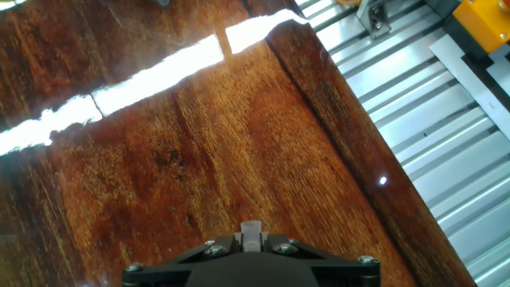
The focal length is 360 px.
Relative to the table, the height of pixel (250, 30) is 0.0 cm.
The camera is 47.0 cm above the table.
